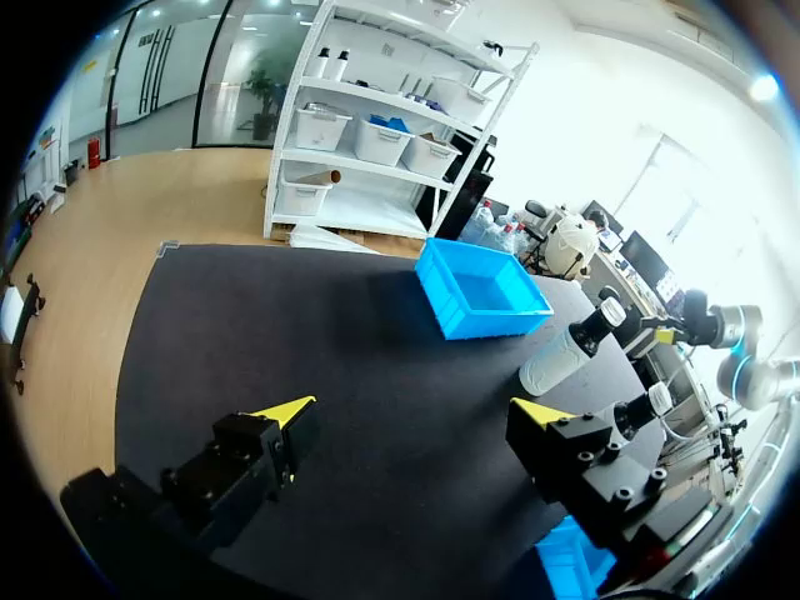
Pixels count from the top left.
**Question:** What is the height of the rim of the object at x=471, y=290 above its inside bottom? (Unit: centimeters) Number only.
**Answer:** 6.7

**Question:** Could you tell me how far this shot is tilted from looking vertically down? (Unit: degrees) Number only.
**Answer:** 49

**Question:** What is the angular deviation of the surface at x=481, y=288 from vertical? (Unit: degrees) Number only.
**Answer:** 89

